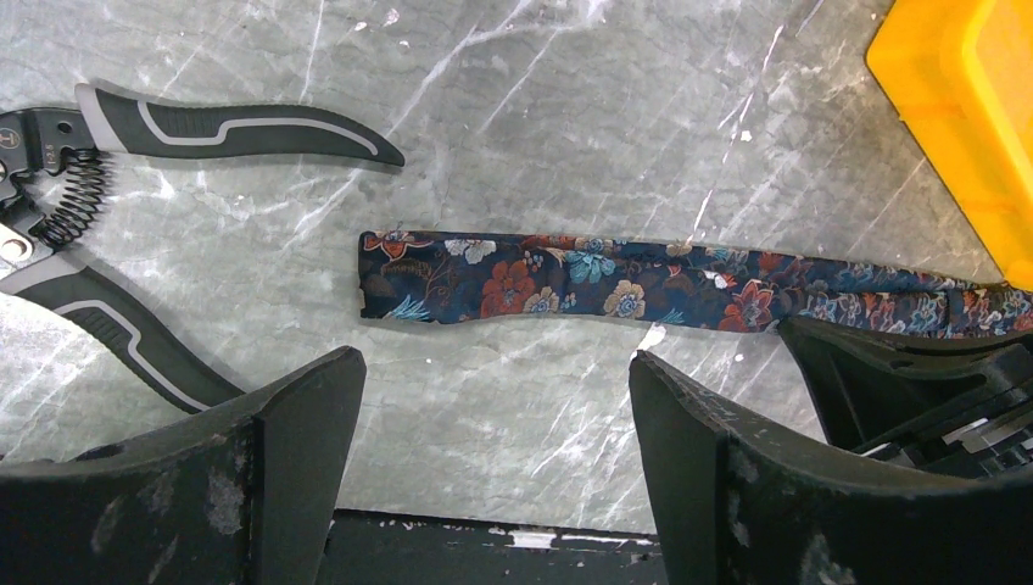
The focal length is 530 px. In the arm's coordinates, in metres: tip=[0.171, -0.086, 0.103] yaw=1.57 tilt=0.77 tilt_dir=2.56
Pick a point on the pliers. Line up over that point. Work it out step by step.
Pliers: pixel (55, 139)
Where the gripper would land: (407, 289)
Offset right in the image ≈ -0.109 m
Offset up in the image ≈ 0.059 m
Image right, in the arm's axes = (cos(yaw), sin(yaw)) = (cos(1.57), sin(1.57)) = (0.001, 1.000)
Image up, in the arm's axes = (-sin(yaw), cos(yaw)) = (-1.000, 0.001)
Move = offset right × image right + offset up × image up = -0.109 × (0.001, 1.000) + 0.059 × (-1.000, 0.001) = (-0.059, -0.109) m
New position = tip + move = (0.171, -0.086) + (-0.059, -0.109) = (0.112, -0.195) m
Distance to move = √((-0.059)² + (-0.109)²) = 0.124 m
Lined up already (within 0.02 m)? 0.124 ≥ 0.02, so no
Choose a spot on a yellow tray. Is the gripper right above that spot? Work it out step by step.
Yellow tray: pixel (951, 45)
Where the gripper would land: (407, 289)
Offset right in the image ≈ 0.275 m
Offset up in the image ≈ 0.113 m
Image right, in the arm's axes = (cos(yaw), sin(yaw)) = (cos(1.57), sin(1.57)) = (0.001, 1.000)
Image up, in the arm's axes = (-sin(yaw), cos(yaw)) = (-1.000, 0.001)
Move = offset right × image right + offset up × image up = 0.275 × (0.001, 1.000) + 0.113 × (-1.000, 0.001) = (-0.113, 0.275) m
New position = tip + move = (0.171, -0.086) + (-0.113, 0.275) = (0.058, 0.189) m
Distance to move = √((-0.113)² + 0.275²) = 0.297 m
Lined up (within 0.02 m)? 0.297 ≥ 0.02, so no
